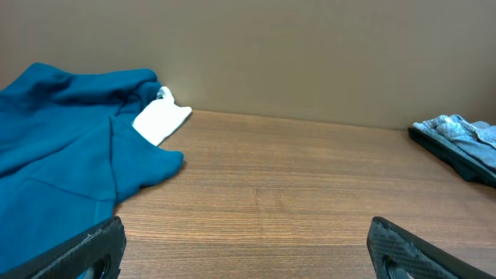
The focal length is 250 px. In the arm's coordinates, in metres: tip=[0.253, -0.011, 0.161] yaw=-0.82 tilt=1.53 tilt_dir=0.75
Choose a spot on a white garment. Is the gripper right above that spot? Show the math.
White garment: at (160, 118)
Going straight down, the gripper lands: below the image
Offset right in the image ≈ -0.150 m
Offset up in the image ≈ 0.379 m
Image right, in the arm's axes = (cos(yaw), sin(yaw)) = (cos(-0.82), sin(-0.82)) = (0.682, -0.731)
Image up, in the arm's axes = (-sin(yaw), cos(yaw)) = (0.731, 0.682)
Move = offset right × image right + offset up × image up = -0.150 × (0.682, -0.731) + 0.379 × (0.731, 0.682) = (0.175, 0.368) m
Goal = tip + move = (0.253, -0.011) + (0.175, 0.368) = (0.428, 0.357) m
Distance to move = √(0.175² + 0.368²) = 0.407 m
Lined up (within 0.02 m)? 0.407 ≥ 0.02, so no
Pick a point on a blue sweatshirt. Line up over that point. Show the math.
Blue sweatshirt: at (80, 162)
Going straight down, the gripper lands: below the image
Offset right in the image ≈ -0.199 m
Offset up in the image ≈ 0.201 m
Image right, in the arm's axes = (cos(yaw), sin(yaw)) = (cos(-0.82), sin(-0.82)) = (0.682, -0.731)
Image up, in the arm's axes = (-sin(yaw), cos(yaw)) = (0.731, 0.682)
Move = offset right × image right + offset up × image up = -0.199 × (0.682, -0.731) + 0.201 × (0.731, 0.682) = (0.011, 0.283) m
Goal = tip + move = (0.253, -0.011) + (0.011, 0.283) = (0.264, 0.272) m
Distance to move = √(0.011² + 0.283²) = 0.283 m
Already lined up (within 0.02 m)? 0.283 ≥ 0.02, so no
